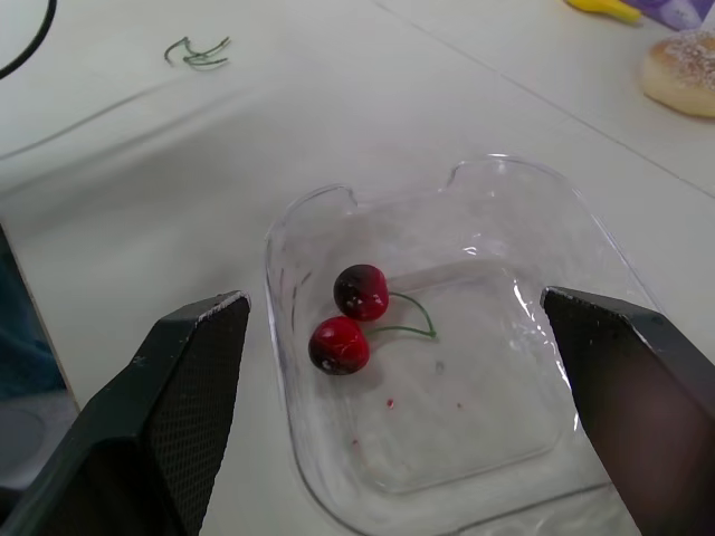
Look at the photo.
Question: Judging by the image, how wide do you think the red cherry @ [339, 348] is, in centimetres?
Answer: It measures about 2.9 centimetres.

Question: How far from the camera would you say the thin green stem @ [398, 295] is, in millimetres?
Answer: Approximately 253 millimetres.

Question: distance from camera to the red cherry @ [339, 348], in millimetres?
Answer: Roughly 222 millimetres from the viewpoint.

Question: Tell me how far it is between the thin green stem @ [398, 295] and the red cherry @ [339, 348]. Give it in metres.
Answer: Roughly 0.052 metres.

